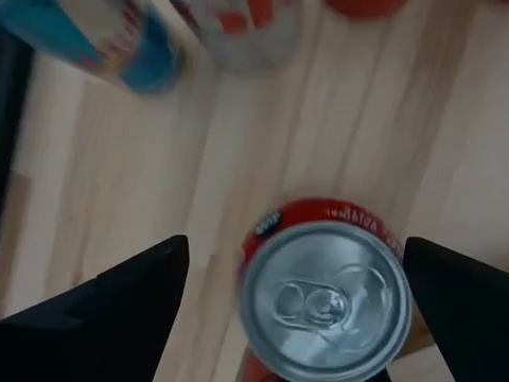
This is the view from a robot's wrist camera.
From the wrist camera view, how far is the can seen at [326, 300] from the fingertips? 0.6 in
